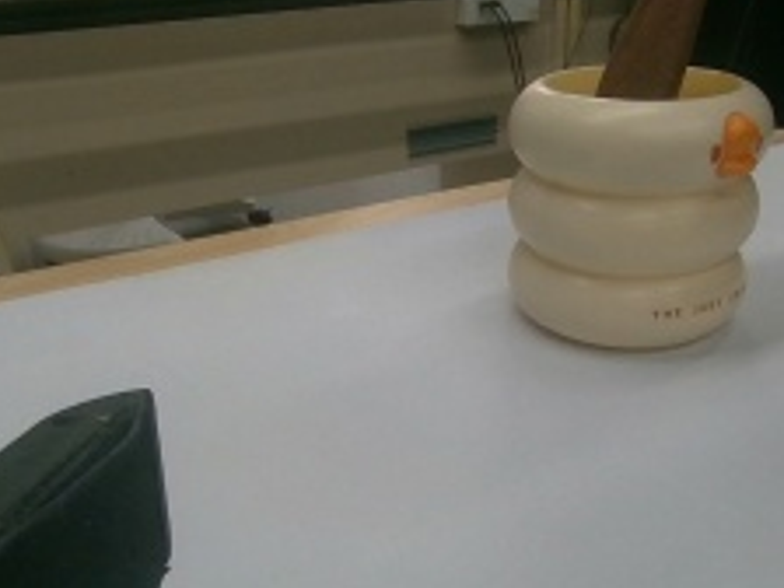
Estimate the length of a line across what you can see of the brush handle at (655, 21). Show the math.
Real span: about 2.5 cm
Opposite edges: (632, 13), (695, 37)
Span in pixels = sqrt((695 - 632)^2 + (37 - 13)^2) = 67 px
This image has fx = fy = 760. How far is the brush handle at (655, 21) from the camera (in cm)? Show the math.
Depth = focal length * real span / span in pixels = 760 * 2.5 / 67 = 28.4 cm
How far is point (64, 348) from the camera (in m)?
0.325
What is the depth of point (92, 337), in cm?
33.4
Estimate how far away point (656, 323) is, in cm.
29.6
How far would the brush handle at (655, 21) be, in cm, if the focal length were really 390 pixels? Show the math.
Depth = focal length * real span / span in pixels = 390 * 2.5 / 67 = 14.6 cm
